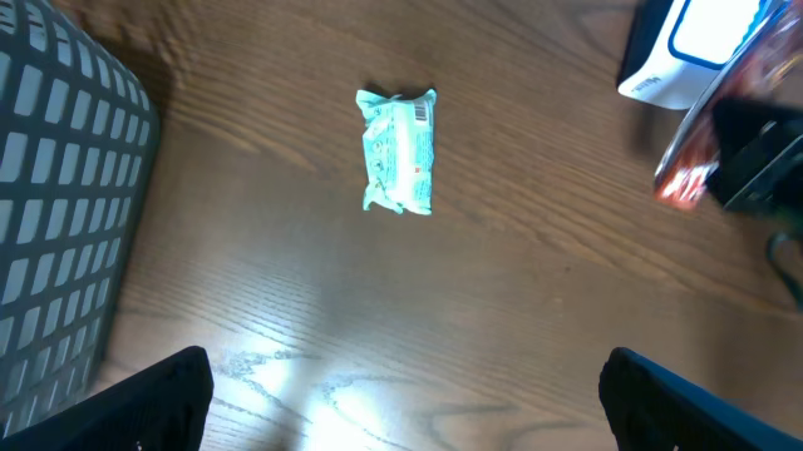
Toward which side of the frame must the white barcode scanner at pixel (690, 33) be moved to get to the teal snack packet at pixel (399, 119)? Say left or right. left
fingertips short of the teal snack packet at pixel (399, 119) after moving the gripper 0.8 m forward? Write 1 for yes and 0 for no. 0
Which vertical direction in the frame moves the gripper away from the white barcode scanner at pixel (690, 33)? down
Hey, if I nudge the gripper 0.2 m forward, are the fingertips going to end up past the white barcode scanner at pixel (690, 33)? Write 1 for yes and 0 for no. 0
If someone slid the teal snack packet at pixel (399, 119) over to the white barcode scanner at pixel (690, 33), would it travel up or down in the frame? up
